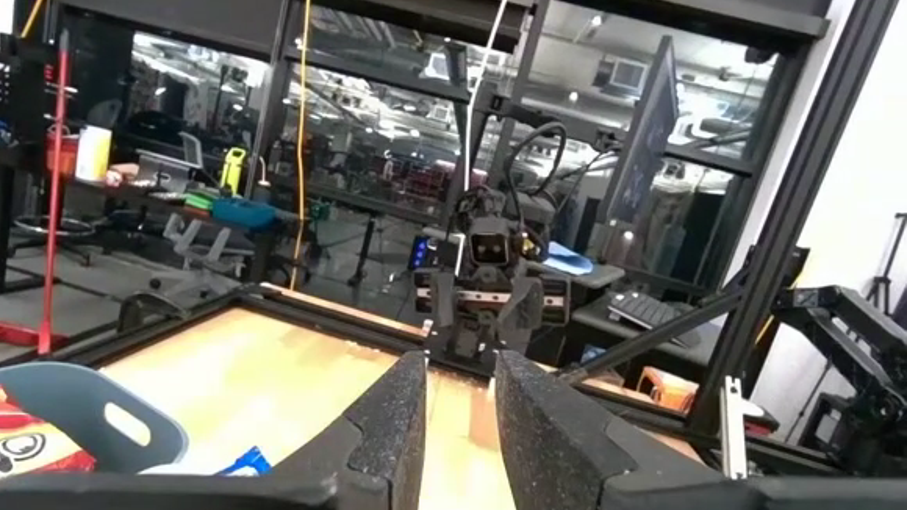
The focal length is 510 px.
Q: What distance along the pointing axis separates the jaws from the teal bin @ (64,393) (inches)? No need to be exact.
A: The teal bin @ (64,393): 8 inches.
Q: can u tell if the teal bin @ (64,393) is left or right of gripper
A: That's left.
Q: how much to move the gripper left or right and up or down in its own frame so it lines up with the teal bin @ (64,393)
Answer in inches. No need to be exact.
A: Move 10 inches left and 5 inches down.
